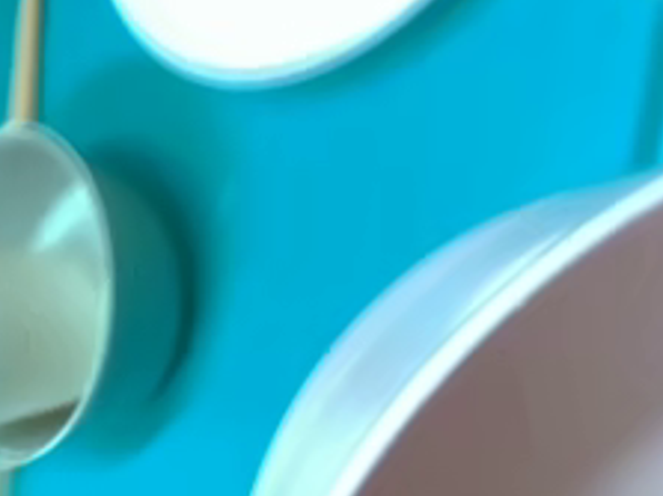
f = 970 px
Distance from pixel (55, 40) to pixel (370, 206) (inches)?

It's about 7.1 in.

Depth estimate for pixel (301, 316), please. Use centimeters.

I'd estimate 31.3 cm.

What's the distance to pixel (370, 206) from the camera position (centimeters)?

The depth is 30.0 cm.

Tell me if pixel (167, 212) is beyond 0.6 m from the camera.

No.

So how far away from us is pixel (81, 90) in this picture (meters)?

Approximately 0.390 m.

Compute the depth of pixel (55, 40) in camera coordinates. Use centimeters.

40.4 cm.

